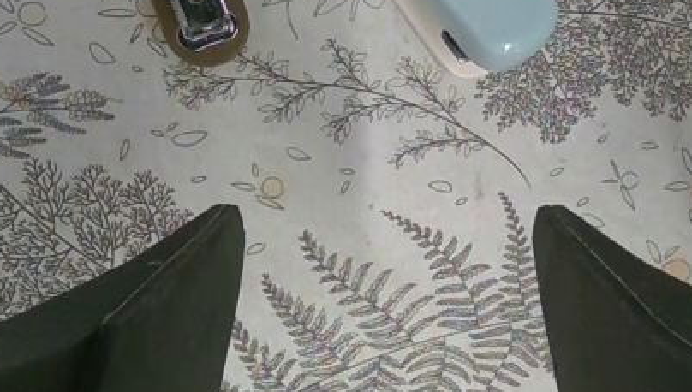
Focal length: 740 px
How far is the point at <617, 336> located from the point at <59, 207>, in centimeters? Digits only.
19.8
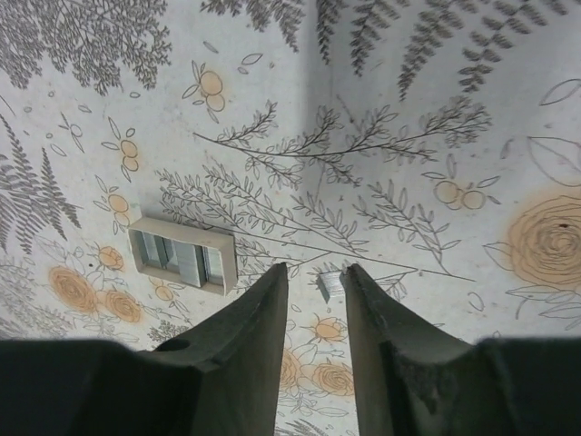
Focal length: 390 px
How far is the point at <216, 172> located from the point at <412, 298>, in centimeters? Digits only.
10.9
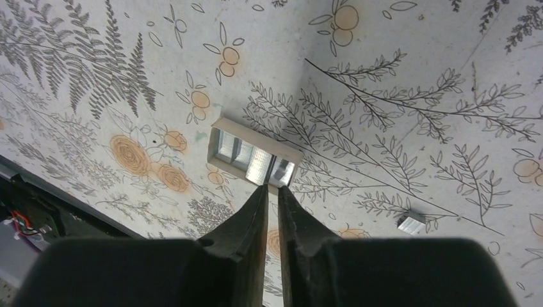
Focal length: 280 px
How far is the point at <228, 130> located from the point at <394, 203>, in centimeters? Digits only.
10.5
